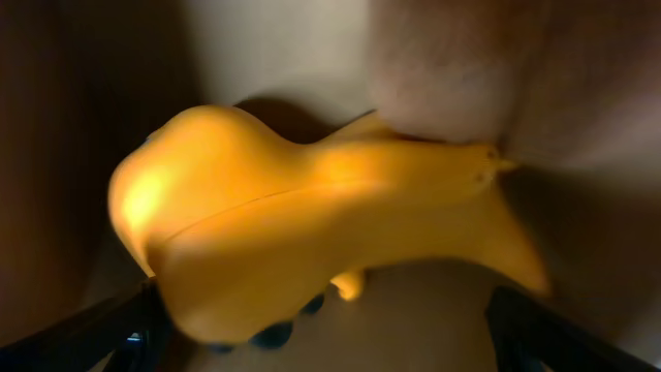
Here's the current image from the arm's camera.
- Relative to the gripper's current aim, how far over and up or down is the yellow toy (cm)?
- left: 1.7 centimetres and up: 2.9 centimetres
